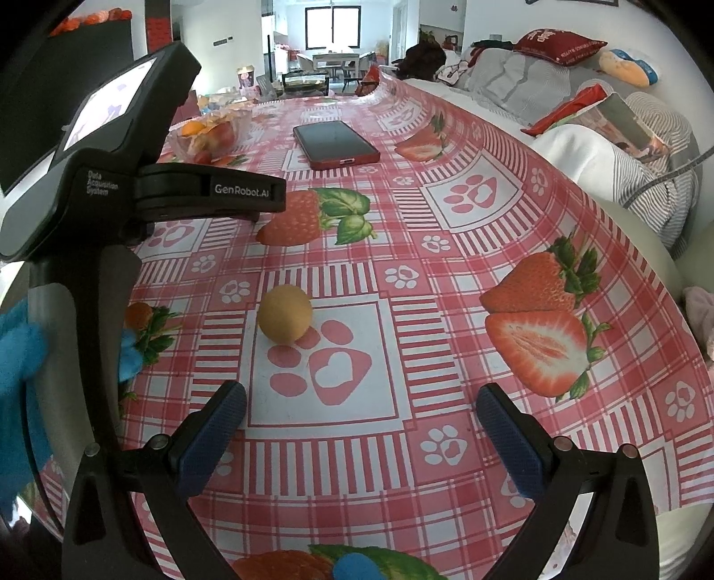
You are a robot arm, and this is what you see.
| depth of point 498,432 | 8.4 cm |
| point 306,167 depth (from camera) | 25.6 cm |
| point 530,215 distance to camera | 14.8 cm |
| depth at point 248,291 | 15.0 cm |
